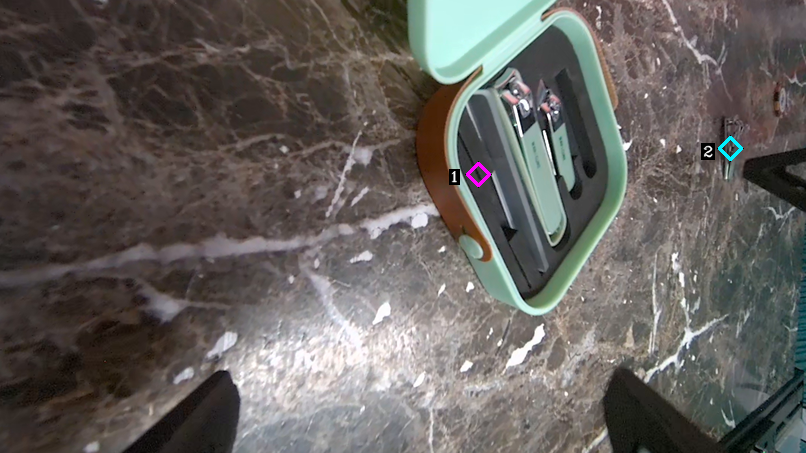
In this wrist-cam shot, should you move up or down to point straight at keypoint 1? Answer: Up.
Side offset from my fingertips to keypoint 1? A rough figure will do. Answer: Right by 0.02 metres.
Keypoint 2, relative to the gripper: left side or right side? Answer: Right.
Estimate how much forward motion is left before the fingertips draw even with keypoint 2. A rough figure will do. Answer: Approximately 0.27 metres.
